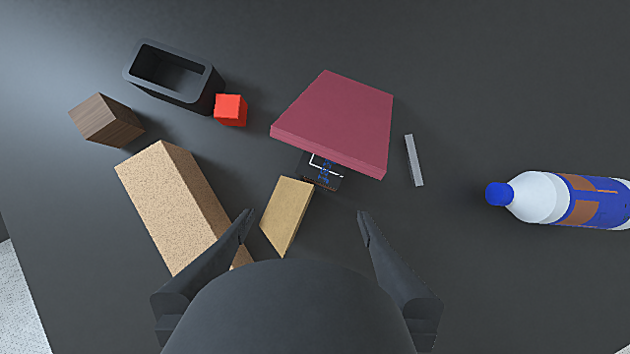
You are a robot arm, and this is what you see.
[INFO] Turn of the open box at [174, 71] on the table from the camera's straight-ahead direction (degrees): 66 deg
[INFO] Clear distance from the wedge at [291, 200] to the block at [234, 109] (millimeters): 92 millimetres
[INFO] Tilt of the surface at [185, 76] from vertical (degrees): 89 deg
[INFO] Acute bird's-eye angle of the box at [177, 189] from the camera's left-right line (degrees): 58 deg
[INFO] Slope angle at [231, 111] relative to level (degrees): 0 deg
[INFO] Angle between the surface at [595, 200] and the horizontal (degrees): 1 deg
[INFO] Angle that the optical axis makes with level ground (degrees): 84 deg
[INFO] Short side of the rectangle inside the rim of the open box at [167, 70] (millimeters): 48 millimetres
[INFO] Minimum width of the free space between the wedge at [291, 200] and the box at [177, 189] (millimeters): 31 millimetres
